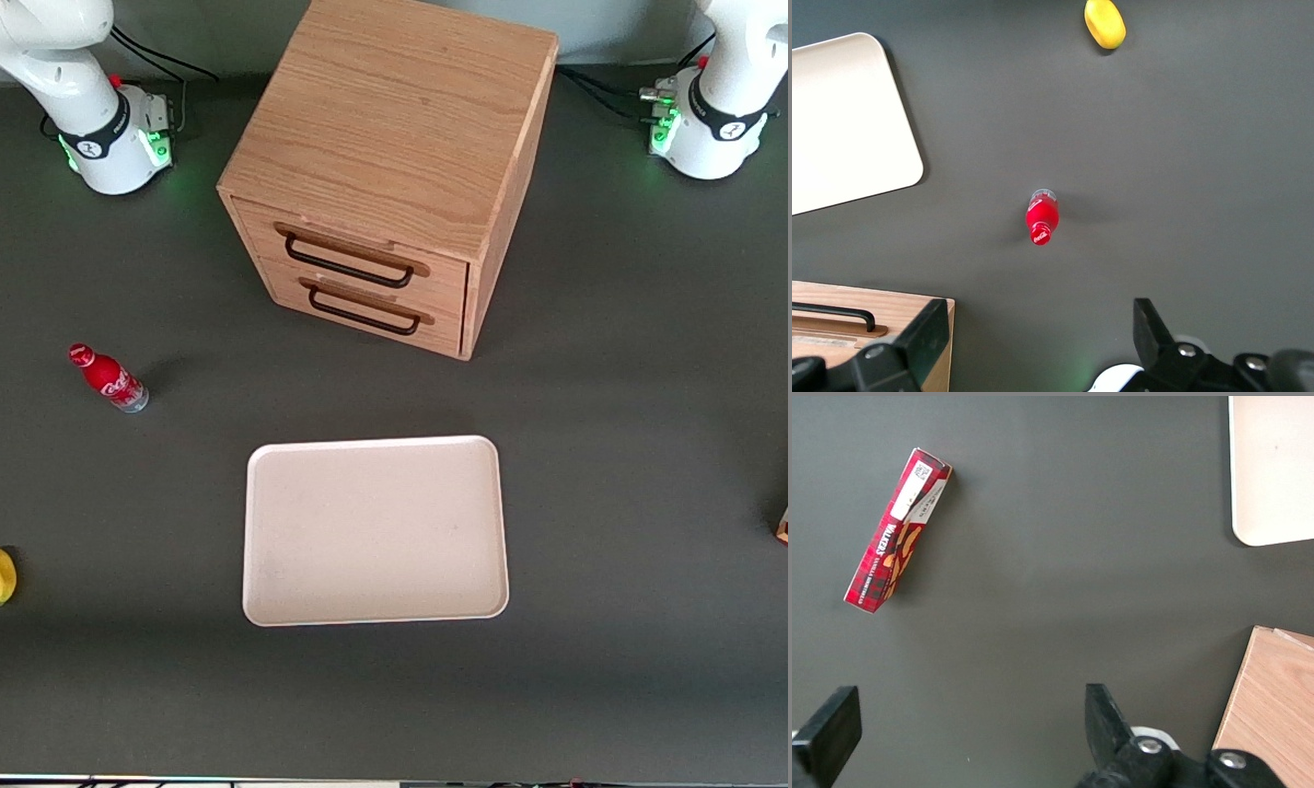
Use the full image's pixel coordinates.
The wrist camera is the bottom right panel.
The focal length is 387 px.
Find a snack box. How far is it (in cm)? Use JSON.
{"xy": [897, 531], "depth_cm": 46.5}
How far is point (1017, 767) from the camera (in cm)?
63.4
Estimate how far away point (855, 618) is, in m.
0.590
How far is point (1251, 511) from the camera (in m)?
0.563
